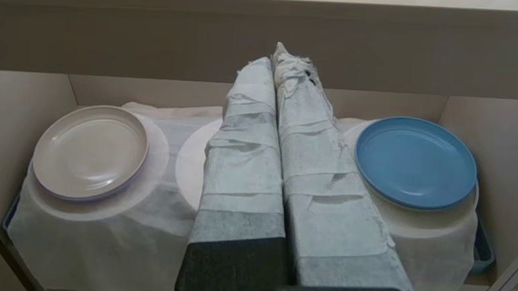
To fit around the cream-beige plate at x=89, y=162, the fingers should spread 0.188 m.
The wrinkled white cloth at x=108, y=238 appears at a camera distance of 0.673 m.
The distance from the camera to the blue plate at x=415, y=162 comes out to 0.742 m.
